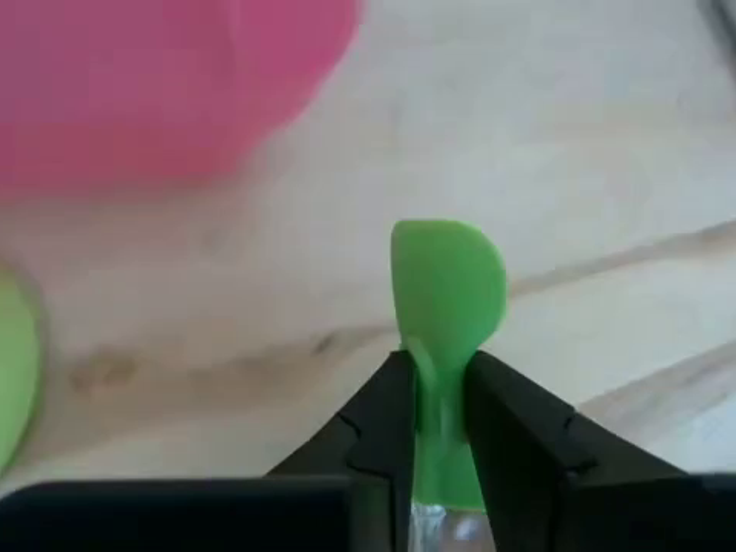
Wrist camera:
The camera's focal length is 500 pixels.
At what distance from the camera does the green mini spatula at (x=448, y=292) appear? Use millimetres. 101 millimetres.
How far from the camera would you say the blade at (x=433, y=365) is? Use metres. 0.102 metres.
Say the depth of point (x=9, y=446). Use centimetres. 12.2 centimetres.
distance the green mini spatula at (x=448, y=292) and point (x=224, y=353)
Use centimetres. 7.1 centimetres.
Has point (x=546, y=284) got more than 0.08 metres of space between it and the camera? Yes.
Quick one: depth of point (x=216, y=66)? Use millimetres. 143 millimetres.
